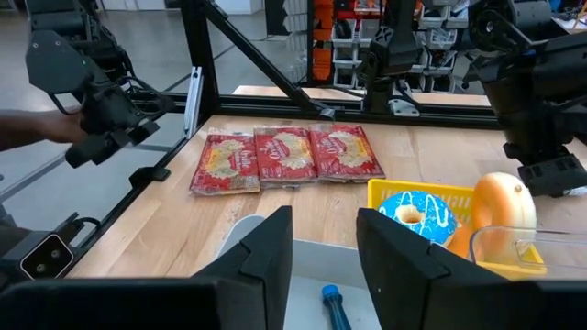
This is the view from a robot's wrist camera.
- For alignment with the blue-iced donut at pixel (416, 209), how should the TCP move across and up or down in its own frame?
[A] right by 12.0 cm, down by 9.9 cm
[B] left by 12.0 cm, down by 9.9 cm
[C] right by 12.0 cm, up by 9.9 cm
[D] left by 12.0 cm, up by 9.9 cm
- [A]
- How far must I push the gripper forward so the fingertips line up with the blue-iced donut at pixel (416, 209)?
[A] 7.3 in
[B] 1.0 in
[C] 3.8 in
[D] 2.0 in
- [A]
